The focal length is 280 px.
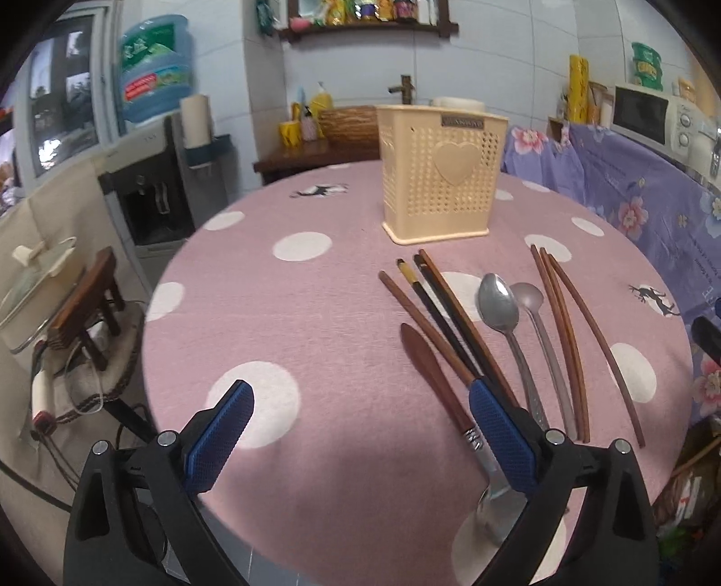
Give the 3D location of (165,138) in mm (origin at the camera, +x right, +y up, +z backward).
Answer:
(-548, 460, -525)

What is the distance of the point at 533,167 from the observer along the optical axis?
0.679 meters

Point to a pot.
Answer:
[32,280]

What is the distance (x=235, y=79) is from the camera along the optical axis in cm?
63.2

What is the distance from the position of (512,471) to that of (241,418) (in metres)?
0.099

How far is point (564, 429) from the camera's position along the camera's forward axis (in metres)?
0.131

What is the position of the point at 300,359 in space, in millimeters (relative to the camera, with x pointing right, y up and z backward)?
(-44, -41, -194)

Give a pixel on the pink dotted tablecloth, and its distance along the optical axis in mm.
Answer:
[293, 316], 229 mm

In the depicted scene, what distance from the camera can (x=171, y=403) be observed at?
0.162m

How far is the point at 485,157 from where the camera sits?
0.250 m

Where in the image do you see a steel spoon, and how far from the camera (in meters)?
(496,302), 0.205 meters

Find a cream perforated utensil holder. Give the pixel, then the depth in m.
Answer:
(442, 180), 0.264 m

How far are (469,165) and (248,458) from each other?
0.323 meters

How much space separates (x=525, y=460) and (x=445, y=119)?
0.273 metres

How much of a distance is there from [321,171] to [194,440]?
0.614m

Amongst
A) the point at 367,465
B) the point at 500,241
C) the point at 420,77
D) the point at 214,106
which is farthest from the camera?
the point at 420,77

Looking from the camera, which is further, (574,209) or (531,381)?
(574,209)

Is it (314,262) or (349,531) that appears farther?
(314,262)

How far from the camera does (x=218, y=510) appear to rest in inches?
4.26

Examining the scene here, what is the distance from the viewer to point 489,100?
0.922 m

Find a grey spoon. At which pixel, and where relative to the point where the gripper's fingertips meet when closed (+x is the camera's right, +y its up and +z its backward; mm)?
(527, 295), offset (156, 41, -95)

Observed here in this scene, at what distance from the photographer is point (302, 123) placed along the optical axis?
96.0 cm

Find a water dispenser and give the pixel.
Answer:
[149,180]
